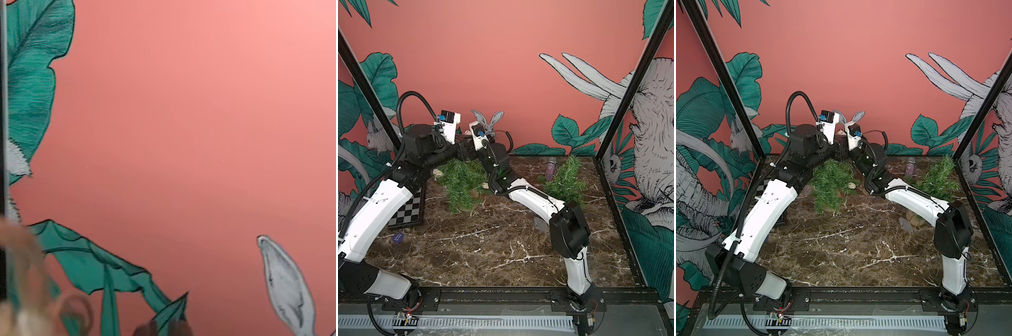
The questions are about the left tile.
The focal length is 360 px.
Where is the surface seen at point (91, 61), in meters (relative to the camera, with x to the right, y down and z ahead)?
(-0.109, -0.140, 0.490)

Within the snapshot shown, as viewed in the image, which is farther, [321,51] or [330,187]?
[330,187]

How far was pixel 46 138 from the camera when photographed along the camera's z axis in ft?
1.846

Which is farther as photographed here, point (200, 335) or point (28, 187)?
point (28, 187)

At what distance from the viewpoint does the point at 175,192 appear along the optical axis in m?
0.467

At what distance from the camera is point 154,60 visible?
442 mm

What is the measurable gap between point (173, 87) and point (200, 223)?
0.161 m

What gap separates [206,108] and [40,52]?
0.926 ft

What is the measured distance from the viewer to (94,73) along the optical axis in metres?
0.492

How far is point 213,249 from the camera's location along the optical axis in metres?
0.456

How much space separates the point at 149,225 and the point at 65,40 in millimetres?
273

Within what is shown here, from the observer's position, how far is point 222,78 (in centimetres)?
40.5

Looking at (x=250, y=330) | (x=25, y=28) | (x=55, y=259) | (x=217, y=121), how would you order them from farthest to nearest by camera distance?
(x=55, y=259) > (x=25, y=28) > (x=250, y=330) > (x=217, y=121)

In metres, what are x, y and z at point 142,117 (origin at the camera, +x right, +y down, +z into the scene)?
(-0.035, -0.063, 0.469)

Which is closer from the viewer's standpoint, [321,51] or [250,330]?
[321,51]

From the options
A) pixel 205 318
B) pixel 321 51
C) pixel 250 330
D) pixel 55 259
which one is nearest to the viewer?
pixel 321 51

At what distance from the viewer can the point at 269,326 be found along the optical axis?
440 mm

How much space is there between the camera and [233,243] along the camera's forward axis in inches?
17.36

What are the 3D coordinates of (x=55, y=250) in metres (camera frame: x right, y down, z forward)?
(-0.187, 0.126, 0.601)

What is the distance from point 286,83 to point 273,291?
0.720 feet

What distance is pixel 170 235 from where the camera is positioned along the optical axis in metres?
0.483

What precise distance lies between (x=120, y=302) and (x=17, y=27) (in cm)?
42.6

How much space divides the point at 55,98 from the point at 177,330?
49.5 centimetres
